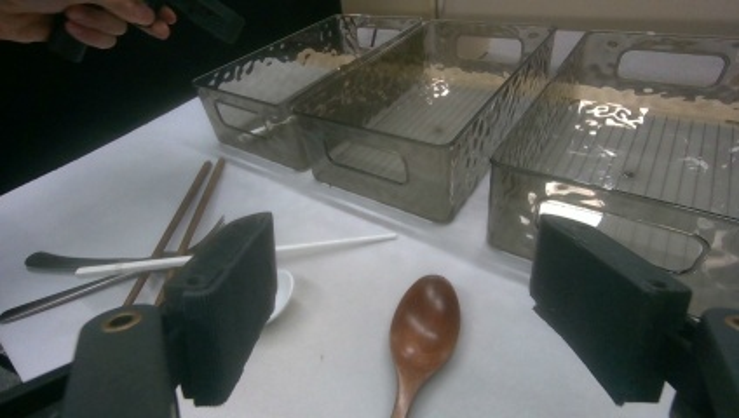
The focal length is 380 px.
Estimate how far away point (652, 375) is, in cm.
6.7
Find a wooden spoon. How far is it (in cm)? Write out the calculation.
Pixel: (422, 335)
Opposite edges: (389, 346), (455, 346)
Apparent span = 455 - 389 = 66 px
Actual span ≈ 3.9 cm
Depth = focal length × actual span / apparent span = 380 × 3.9 / 66 = 22.5 cm
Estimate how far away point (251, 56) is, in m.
0.47
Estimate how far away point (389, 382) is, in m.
0.22
